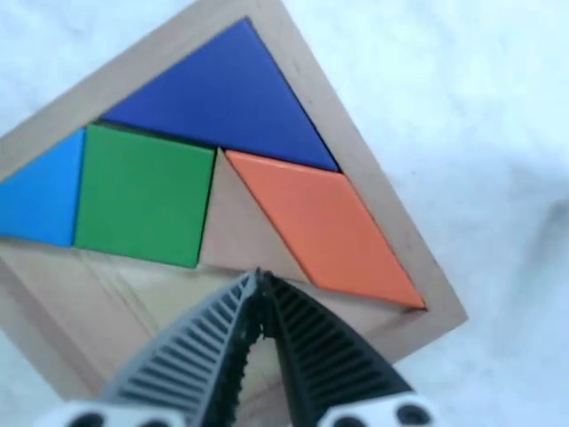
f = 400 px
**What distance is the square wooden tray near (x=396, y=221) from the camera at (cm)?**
~11.8 centimetres

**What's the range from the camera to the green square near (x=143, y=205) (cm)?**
~11.3 centimetres

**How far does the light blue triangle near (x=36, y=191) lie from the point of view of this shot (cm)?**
~11.2 centimetres

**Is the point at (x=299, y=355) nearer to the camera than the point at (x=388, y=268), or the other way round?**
the point at (x=299, y=355)

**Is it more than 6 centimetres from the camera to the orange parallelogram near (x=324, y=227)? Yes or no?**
yes

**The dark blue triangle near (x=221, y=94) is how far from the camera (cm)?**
~10.8 centimetres

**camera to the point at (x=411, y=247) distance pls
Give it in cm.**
~12.1 centimetres

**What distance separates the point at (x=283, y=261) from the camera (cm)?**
~11.9 centimetres

